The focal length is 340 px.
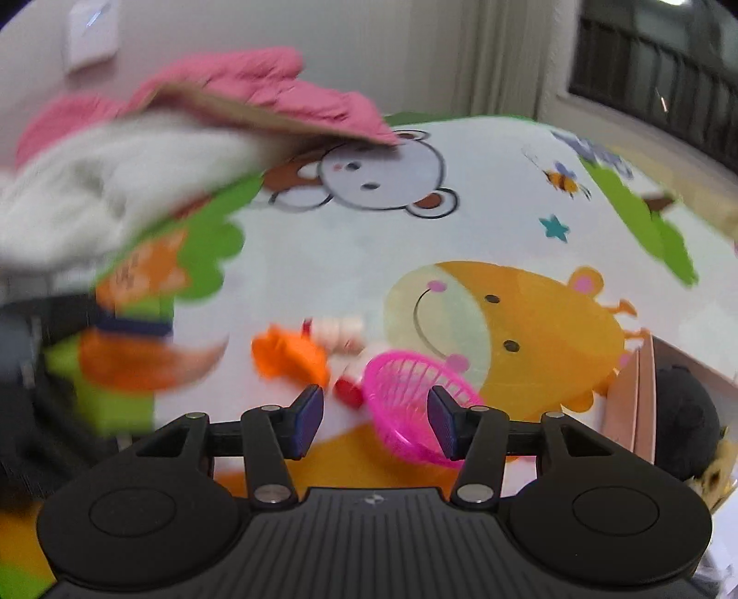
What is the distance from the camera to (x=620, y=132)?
1281 millimetres

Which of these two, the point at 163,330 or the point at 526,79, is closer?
the point at 163,330

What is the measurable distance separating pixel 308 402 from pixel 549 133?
2.055ft

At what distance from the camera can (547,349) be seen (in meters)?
0.262

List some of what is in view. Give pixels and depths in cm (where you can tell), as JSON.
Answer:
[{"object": "crab", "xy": [291, 357], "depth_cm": 21.8}, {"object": "basket", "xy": [410, 401]}, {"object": "cardboard box", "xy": [631, 406], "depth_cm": 16.6}]

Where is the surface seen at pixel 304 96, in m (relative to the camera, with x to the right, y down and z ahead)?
(-0.105, -0.326, 0.445)

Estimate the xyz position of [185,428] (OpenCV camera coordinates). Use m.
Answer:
(-0.050, 0.032, 0.078)

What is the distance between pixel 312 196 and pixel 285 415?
332 mm

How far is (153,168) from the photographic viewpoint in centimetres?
33.8

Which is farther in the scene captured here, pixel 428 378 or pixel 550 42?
pixel 550 42

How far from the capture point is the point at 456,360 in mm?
247

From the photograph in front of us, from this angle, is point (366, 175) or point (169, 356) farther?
point (366, 175)

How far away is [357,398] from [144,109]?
48.9cm

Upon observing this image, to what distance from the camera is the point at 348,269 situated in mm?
323

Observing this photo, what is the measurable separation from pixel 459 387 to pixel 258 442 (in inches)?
5.97

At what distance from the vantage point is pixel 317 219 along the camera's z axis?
365 millimetres

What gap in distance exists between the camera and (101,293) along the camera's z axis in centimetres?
27.2

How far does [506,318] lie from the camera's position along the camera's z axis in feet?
0.945
